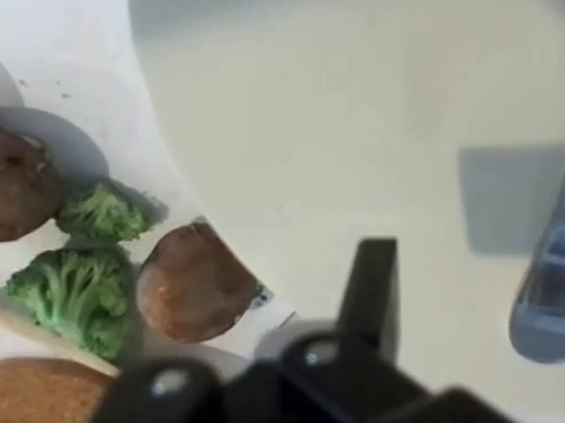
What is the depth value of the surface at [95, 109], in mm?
I'd say 384 mm.
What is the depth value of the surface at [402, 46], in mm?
I'd say 163 mm.
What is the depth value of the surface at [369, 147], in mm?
I'd say 177 mm.
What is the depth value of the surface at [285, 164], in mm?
I'd say 184 mm.
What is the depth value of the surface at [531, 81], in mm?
I'd say 161 mm.
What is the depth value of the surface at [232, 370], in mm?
I'd say 457 mm.
